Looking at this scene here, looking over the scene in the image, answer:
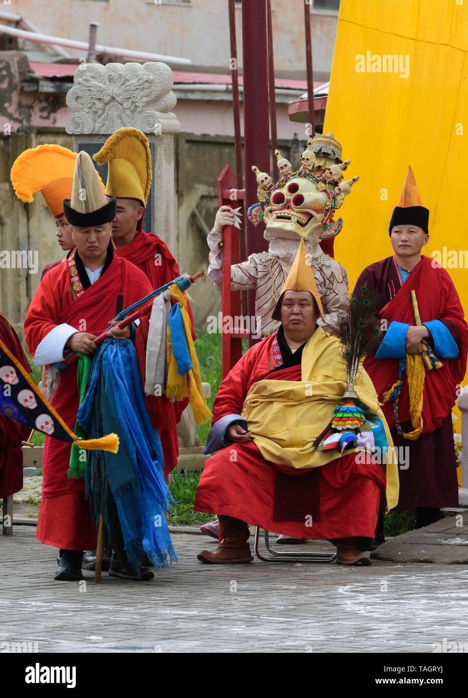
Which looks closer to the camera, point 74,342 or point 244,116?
point 74,342

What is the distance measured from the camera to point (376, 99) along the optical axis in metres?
17.1

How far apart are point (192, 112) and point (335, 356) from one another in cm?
1975

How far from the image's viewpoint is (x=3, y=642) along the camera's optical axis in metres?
8.40

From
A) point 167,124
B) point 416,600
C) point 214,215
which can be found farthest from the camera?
point 214,215

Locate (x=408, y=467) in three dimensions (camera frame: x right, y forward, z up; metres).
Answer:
(0.99, 13.70, -0.67)

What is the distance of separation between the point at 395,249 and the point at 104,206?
2.65 meters

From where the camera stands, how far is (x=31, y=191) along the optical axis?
13266 millimetres

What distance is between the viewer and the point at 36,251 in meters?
28.9

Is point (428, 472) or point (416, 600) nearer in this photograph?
point (416, 600)

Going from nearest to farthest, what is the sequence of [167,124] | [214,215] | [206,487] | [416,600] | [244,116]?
1. [416,600]
2. [206,487]
3. [244,116]
4. [167,124]
5. [214,215]

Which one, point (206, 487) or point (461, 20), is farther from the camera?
point (461, 20)

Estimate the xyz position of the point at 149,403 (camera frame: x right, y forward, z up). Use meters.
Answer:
(-0.40, 11.53, -0.26)

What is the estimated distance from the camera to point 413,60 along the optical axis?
667 inches

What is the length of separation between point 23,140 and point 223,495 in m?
17.1

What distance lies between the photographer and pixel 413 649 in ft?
26.4

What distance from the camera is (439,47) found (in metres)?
16.8

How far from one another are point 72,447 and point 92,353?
46 centimetres

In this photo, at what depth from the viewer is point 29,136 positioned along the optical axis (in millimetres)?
28719

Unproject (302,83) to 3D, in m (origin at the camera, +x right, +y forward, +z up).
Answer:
(1.00, 35.59, 3.90)

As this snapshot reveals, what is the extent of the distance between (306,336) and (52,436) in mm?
2389

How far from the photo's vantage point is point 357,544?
12.5 metres
